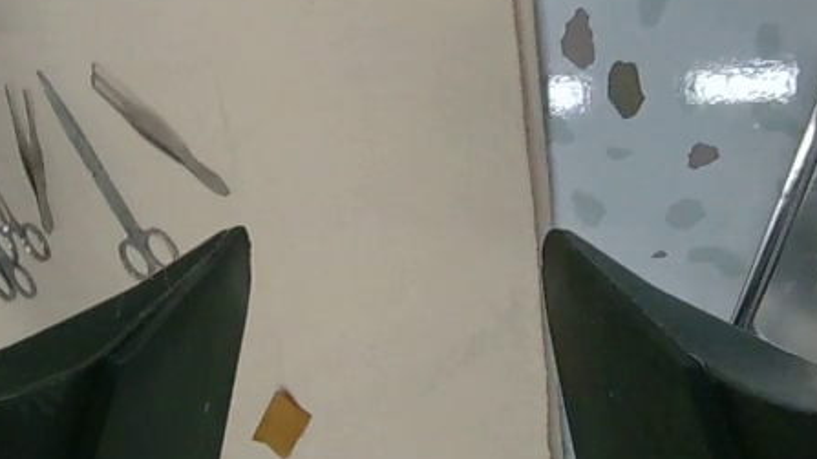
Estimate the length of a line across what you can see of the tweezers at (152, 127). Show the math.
Real size ≈ 9.7 cm
Edges: (92, 67), (220, 195)
Size in pixels = √((220 − 92)² + (195 − 67)²) = 181 px
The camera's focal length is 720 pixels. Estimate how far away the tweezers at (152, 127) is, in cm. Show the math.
Depth = focal length × real size ÷ size in pixels = 720 × 9.7 ÷ 181 = 38.6 cm
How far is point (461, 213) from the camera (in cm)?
29.4
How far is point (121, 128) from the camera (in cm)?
38.5
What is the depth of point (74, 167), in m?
0.424
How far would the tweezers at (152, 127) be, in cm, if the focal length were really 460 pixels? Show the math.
Depth = focal length × real size ÷ size in pixels = 460 × 9.7 ÷ 181 = 24.7 cm
